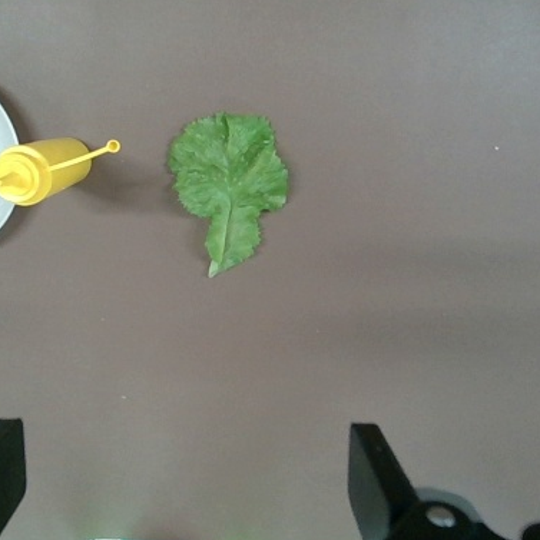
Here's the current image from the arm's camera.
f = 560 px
Is the leaf's pixel column index in the image lower than the yellow squeeze bottle at pixel x=32, y=171's?
Answer:
No.
To open up the sideways distance to the yellow squeeze bottle at pixel x=32, y=171, should the arm shift right or left as seen by the wrist camera?
Answer:
Right.
